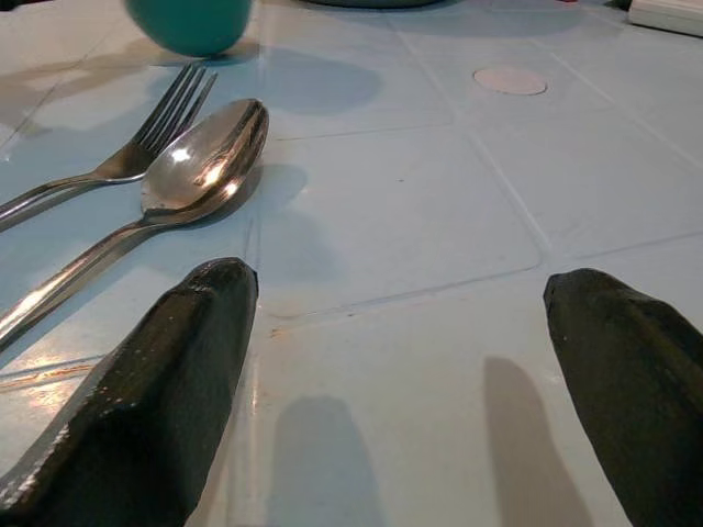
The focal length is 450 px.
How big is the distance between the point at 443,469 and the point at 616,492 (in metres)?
0.039

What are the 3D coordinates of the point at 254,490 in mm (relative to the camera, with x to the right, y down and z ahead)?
(-21, 52, 99)

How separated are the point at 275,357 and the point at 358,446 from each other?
34 mm

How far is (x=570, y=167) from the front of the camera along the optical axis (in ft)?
0.688

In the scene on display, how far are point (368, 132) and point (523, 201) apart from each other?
3.27 inches

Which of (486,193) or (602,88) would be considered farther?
(602,88)

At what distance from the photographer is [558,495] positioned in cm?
10.0

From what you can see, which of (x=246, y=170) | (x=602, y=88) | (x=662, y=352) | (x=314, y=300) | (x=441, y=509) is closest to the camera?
(x=662, y=352)

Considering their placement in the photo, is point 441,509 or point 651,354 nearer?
point 651,354

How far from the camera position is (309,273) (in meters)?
0.149

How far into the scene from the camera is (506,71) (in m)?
0.301

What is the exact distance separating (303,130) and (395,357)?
13.6 centimetres

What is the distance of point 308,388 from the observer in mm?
118

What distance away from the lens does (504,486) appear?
0.101 meters

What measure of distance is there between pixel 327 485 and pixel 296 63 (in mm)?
263

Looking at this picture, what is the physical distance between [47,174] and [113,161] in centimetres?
2.5

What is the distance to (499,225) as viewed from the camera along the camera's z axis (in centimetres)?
17.3

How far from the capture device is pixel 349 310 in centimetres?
13.8

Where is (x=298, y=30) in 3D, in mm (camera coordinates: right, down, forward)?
(-40, -178, 347)

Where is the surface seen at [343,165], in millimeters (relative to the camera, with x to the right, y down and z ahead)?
(-3, -41, 200)

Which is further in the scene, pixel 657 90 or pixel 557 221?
pixel 657 90

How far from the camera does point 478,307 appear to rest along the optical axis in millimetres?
142

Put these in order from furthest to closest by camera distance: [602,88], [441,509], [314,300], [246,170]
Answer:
1. [602,88]
2. [246,170]
3. [314,300]
4. [441,509]
